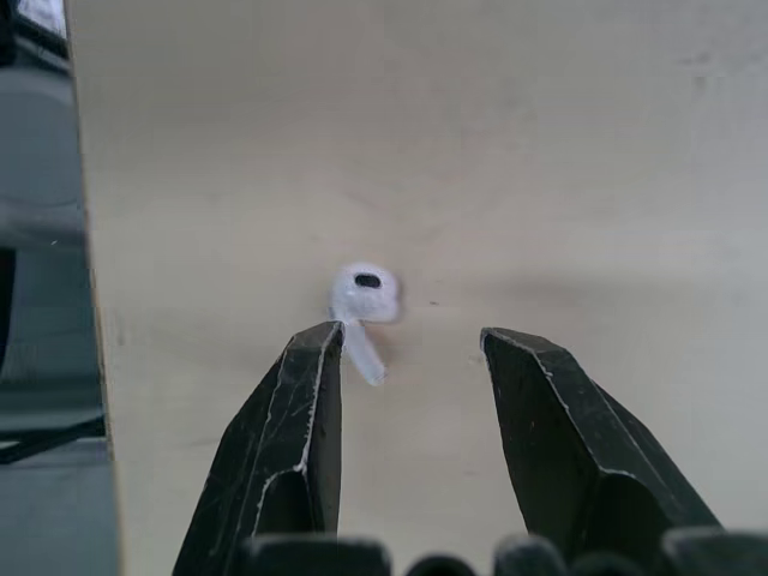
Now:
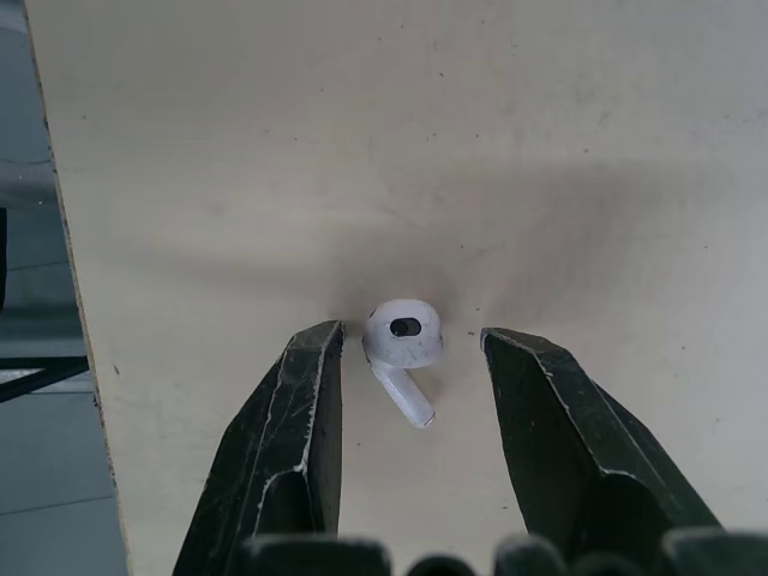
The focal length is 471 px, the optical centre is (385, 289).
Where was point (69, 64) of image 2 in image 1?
[102, 85]
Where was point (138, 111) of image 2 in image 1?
[153, 119]
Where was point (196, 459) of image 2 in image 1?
[183, 422]
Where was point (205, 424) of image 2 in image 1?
[193, 387]
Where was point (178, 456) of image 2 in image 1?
[167, 419]
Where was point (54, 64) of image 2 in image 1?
[91, 85]
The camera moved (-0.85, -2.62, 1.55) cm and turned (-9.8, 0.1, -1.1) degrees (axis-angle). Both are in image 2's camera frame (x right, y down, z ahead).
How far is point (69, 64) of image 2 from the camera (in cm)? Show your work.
Match in image 1: (102, 85)
Lens distortion: small
With the camera's turn undone = (102, 85) rotated by (9.8, -0.1, 1.1) degrees = (78, -26)
Disparity in y = -26 - 64 = -90 px
Pixels from centre = -26 - 289 = -315 px
Depth = (focal length * move down - pixels from centre * move ahead) / disparity = (471 * (-2.62) - (-315) * 1.55) / (-90) = (-1234.02 - (-488.25)) / (-90) = -745.77 / (-90) = 8.3 cm
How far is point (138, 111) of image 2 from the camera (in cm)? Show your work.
Match in image 1: (153, 119)
Lens distortion: small
With the camera's turn undone = (153, 119) rotated by (9.8, -0.1, 1.1) degrees = (137, 16)
Disparity in y = 16 - 111 = -95 px
Pixels from centre = 16 - 289 = -273 px
Depth = (focal length * move down - pixels from centre * move ahead) / disparity = (471 * (-2.62) - (-273) * 1.55) / (-95) = (-1234.02 - (-423.15)) / (-95) = -810.87 / (-95) = 8.5 cm
